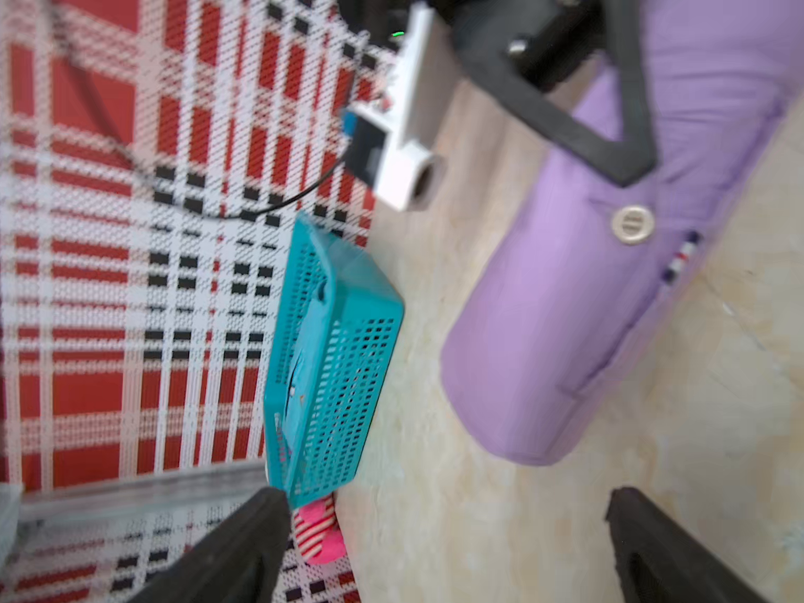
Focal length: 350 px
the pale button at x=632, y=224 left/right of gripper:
Right
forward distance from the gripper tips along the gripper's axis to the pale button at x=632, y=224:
0.077m
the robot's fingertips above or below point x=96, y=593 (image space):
Above
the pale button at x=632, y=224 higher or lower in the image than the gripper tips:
Higher
